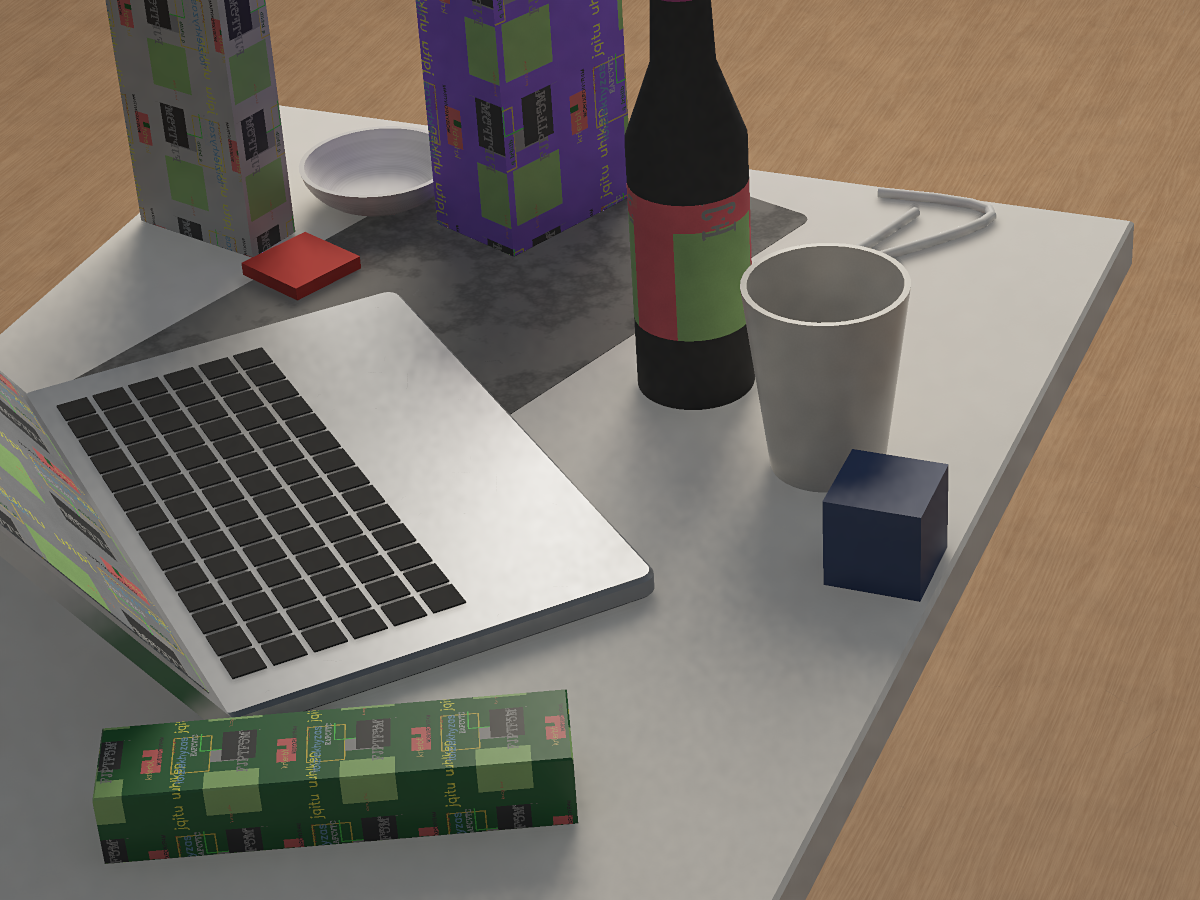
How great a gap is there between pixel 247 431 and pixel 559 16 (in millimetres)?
297

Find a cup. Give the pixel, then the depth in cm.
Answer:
(825,364), 126.8 cm

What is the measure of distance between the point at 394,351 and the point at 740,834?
1.349 feet

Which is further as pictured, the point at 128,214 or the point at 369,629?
the point at 128,214

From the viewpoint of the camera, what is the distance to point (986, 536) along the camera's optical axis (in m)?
1.316

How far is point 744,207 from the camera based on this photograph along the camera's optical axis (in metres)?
1.344

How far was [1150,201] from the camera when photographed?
351.4 centimetres

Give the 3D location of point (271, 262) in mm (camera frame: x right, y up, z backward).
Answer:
(-182, 104, -1527)

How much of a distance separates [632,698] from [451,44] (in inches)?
17.84

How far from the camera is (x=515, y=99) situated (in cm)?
148.8

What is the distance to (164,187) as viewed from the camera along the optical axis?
1.567 metres

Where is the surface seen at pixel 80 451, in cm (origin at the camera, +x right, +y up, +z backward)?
(-25.6, -0.1, -136.2)

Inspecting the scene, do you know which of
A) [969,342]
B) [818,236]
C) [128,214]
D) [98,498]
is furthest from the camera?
[128,214]

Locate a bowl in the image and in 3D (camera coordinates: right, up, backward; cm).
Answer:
(371, 170), at (-13.4, 16.4, -162.1)

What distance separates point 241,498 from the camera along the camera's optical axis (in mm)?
1317

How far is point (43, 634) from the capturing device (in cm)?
125.4

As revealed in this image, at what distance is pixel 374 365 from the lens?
4.649ft

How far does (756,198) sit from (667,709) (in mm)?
473

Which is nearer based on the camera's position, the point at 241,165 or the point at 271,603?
the point at 271,603
